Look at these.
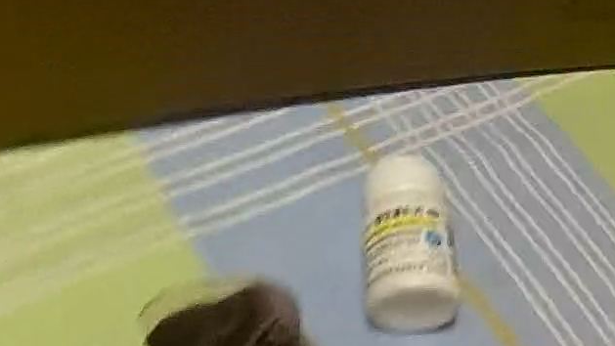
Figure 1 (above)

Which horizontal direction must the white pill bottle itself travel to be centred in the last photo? Left
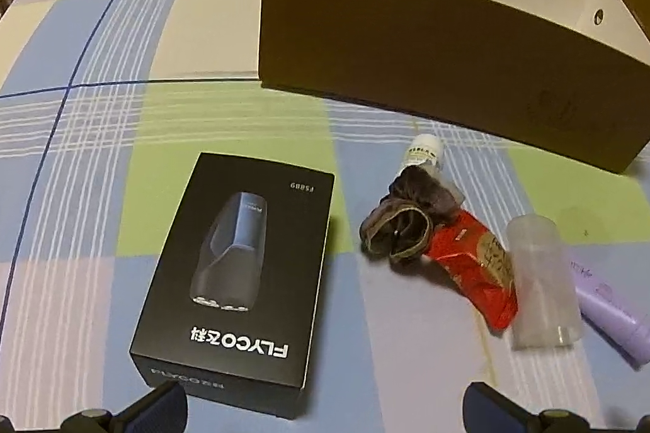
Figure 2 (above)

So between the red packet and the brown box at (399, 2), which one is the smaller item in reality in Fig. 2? The red packet
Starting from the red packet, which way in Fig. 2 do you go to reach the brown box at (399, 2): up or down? Up
